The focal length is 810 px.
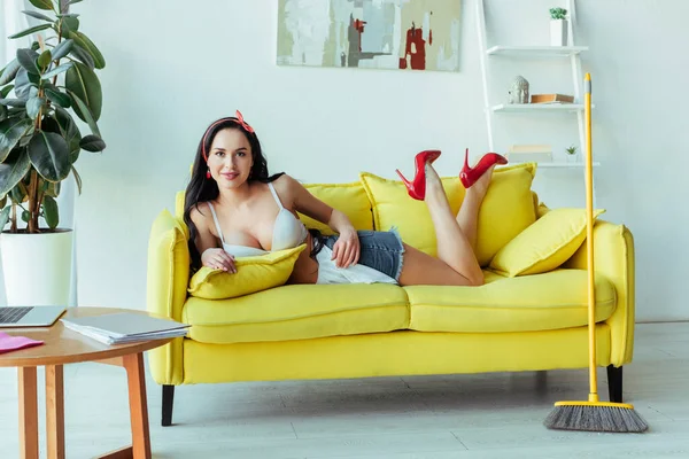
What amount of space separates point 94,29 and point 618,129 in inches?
105

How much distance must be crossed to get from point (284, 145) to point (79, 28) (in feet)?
3.53

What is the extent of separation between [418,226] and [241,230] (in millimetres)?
733

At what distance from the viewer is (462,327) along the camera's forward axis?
8.76ft

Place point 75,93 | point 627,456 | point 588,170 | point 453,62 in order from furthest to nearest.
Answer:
point 453,62 → point 75,93 → point 588,170 → point 627,456

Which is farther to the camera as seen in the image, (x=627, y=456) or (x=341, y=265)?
(x=341, y=265)

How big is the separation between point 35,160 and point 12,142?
0.10 m

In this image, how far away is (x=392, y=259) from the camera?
295cm

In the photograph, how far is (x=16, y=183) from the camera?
121 inches

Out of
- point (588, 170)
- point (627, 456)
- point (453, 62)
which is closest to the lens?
point (627, 456)

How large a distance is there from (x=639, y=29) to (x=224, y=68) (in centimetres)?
217

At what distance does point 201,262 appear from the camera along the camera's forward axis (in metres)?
2.79

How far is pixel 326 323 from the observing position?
2590 millimetres

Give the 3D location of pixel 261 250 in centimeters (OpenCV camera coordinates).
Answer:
(-29, 8, 287)

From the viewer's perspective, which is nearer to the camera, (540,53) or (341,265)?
(341,265)

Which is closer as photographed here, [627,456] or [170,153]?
[627,456]

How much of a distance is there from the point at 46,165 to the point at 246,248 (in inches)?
34.0

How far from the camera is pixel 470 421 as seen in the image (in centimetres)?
268

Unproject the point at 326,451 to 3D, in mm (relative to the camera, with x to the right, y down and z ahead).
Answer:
(-53, 657, 2404)

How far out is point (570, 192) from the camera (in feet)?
14.0

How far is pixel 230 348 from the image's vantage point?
2592 millimetres

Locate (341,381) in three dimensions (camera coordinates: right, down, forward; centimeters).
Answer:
(-1, 60, 318)

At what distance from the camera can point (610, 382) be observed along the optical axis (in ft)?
9.21
